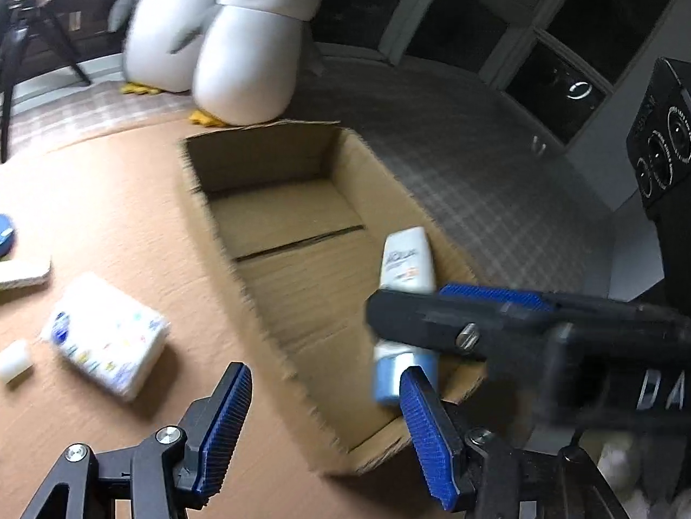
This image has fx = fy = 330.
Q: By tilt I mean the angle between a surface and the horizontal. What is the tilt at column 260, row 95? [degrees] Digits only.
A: 88
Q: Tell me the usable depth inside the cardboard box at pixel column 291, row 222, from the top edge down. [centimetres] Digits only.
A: 6.1
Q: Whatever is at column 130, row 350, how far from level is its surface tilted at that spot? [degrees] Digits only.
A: 2
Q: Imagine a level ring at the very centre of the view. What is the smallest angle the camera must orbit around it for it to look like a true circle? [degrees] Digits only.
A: 43
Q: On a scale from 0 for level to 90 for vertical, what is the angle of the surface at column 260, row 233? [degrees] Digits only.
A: 2
